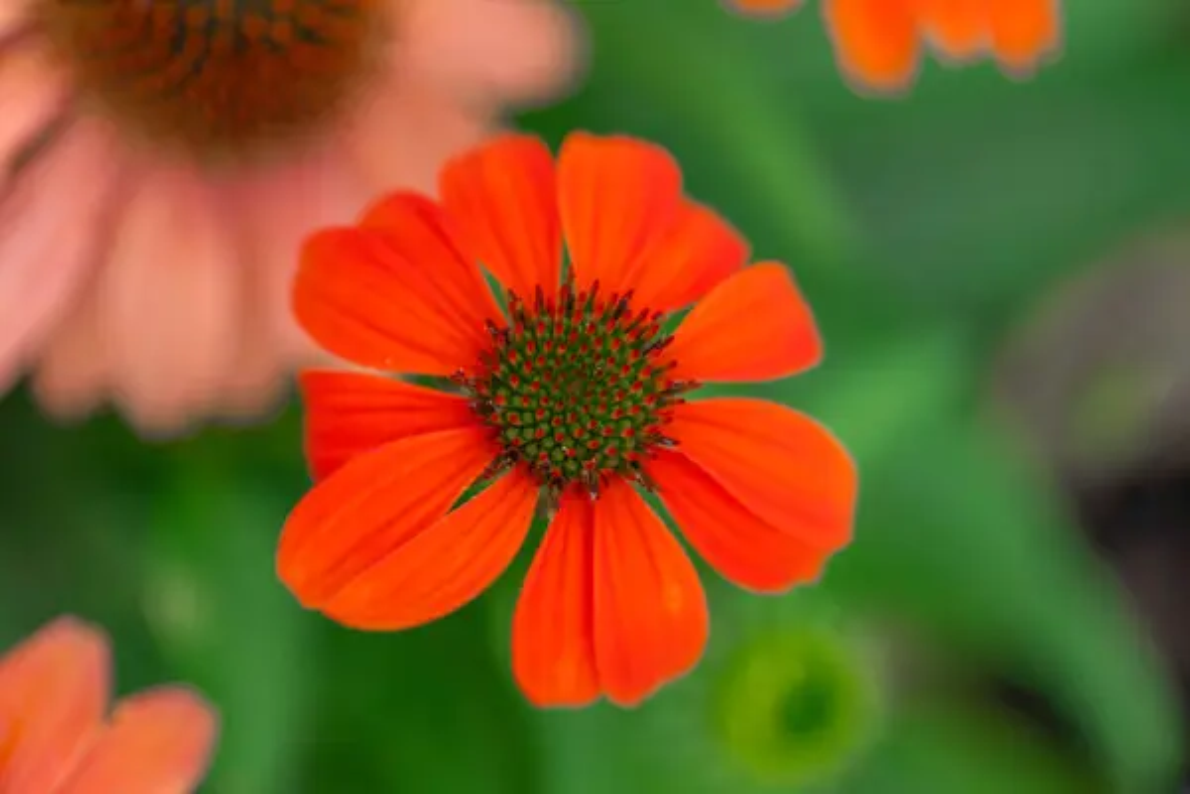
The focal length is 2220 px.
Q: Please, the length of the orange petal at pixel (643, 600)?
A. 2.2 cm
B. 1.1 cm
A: A
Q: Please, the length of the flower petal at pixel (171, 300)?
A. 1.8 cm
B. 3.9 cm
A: B
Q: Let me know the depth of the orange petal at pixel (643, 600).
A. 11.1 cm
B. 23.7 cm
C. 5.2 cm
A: B
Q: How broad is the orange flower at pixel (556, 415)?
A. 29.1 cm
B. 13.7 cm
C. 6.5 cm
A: C
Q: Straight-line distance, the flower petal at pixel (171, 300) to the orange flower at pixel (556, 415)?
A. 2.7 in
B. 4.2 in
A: B
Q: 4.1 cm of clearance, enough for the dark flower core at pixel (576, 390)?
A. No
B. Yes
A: B
